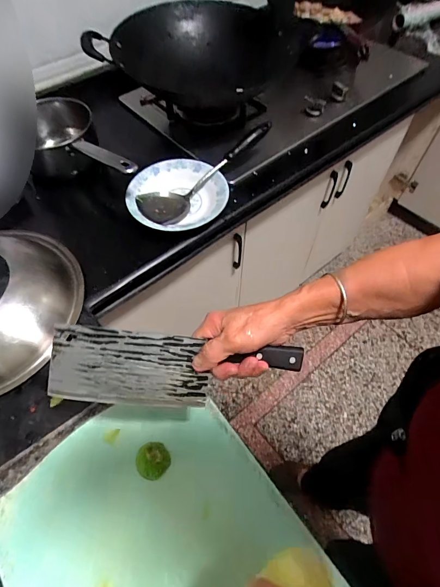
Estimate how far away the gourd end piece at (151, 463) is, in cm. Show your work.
Endpoints: (153, 441), (153, 480)
True size ≈ 4.9 cm
Size in the image = 480 - 441 = 39 px
Focal length ≈ 340 px
Distance from the camera = focal length * true size / size in the image = 340 * 4.9 / 39 = 42.7 cm
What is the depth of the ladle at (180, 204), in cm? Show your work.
Endpoints: (136, 206), (270, 128)
True size ≈ 30.8 cm
Size in the image = sqrt((270 - 136)^2 + (206 - 128)^2) = 155 px
Distance from the camera = focal length * true size / size in the image = 340 * 30.8 / 155 = 67.6 cm
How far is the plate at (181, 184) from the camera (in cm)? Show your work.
Endpoints: (125, 193), (229, 193)
True size ≈ 20.6 cm
Size in the image = 229 - 125 = 104 px
Distance from the camera = focal length * true size / size in the image = 340 * 20.6 / 104 = 67.3 cm
